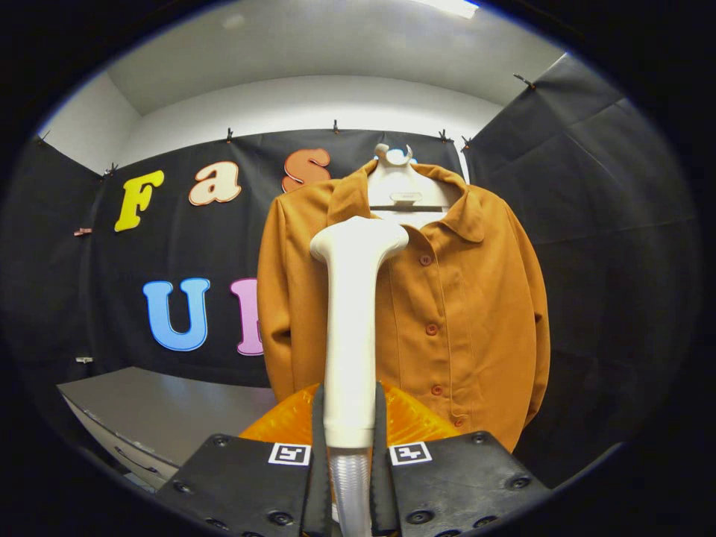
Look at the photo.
> Say the depth of point (233, 222).
A) 16 in B) 8 in C) 4 in D) 32 in
D
> Find the distance between point (512, 287) and the camera.
A) 12 in B) 18 in
A
> Work out which of point (453, 165) and point (498, 248) is closer to the camera.
A) point (453, 165) B) point (498, 248)
B
> Now find how far point (498, 248) is from point (424, 124).
A) 24 in B) 46 in
B
> How far does point (211, 192) lie from the point of view of this shot?
A) 67 in B) 15 in C) 142 in D) 32 in
D
> Guess how far point (451, 269) is from the lens.
A) 24 in B) 6 in C) 49 in D) 12 in
D
> What's the camera depth reading for point (424, 124)?
A) 25 in B) 43 in C) 14 in
B
